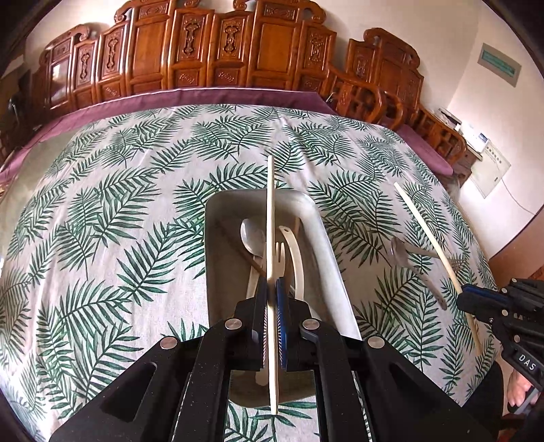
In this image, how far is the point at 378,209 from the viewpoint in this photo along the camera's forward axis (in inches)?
13.21

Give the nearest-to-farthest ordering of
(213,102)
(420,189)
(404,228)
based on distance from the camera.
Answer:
(404,228)
(420,189)
(213,102)

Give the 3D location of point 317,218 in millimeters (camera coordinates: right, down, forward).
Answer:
(50, -15, 224)

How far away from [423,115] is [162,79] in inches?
68.61

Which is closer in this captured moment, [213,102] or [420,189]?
[420,189]

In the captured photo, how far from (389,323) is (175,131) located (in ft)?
1.676

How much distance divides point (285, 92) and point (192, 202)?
995 millimetres

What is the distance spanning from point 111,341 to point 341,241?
1.017 ft

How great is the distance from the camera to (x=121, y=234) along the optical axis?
0.221 metres

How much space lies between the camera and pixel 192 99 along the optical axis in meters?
0.745

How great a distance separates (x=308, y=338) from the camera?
73mm

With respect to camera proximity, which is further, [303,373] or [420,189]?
[420,189]

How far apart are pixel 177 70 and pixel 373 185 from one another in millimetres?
1121

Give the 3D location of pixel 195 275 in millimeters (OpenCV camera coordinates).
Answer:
(-83, 48, 214)

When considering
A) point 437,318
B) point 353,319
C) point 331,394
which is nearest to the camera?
point 331,394

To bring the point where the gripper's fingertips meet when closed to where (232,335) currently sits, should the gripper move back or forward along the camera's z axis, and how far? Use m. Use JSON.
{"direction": "back", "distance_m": 0.057}

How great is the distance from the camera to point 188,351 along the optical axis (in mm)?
69

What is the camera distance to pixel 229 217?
24.0 centimetres

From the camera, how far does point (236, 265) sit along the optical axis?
0.747 feet

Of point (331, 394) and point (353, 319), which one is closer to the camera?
point (331, 394)

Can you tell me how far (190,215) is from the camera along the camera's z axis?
25.8 cm

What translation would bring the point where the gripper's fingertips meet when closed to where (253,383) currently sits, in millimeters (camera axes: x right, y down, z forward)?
(-16, 105, 26)

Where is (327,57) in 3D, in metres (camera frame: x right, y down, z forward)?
(0.325, -1.011, 0.873)

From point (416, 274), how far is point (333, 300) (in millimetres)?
176

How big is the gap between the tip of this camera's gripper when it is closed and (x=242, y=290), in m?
0.092

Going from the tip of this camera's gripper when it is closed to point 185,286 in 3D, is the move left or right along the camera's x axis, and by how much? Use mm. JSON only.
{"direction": "left", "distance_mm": 92}

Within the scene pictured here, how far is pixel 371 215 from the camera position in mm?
322
